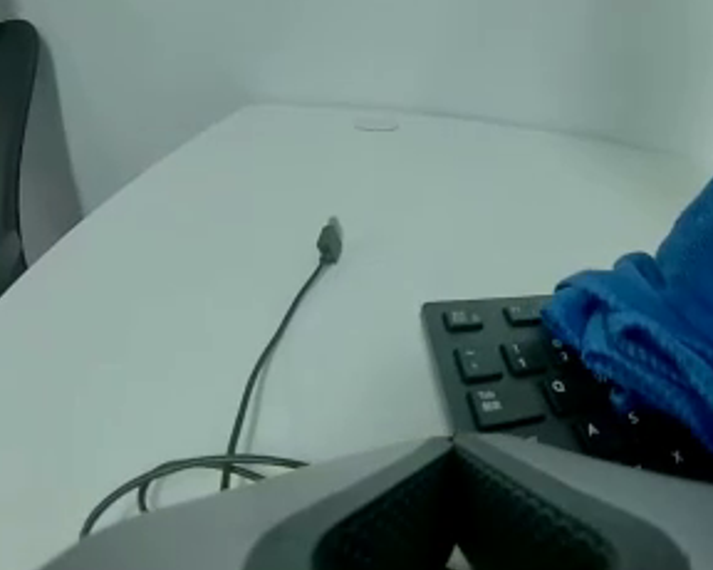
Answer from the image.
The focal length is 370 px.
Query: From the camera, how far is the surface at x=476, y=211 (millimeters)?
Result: Depth: 276 millimeters.
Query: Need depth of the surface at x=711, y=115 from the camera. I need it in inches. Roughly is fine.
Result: I'd estimate 16 inches.
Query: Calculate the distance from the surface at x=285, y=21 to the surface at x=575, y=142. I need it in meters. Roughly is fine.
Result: It's about 0.45 meters.
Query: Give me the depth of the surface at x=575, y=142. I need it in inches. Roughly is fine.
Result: Depth: 18 inches.
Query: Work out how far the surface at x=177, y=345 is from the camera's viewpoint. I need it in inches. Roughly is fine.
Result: The camera is 7 inches from the surface at x=177, y=345.
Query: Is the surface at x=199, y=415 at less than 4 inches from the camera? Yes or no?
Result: no
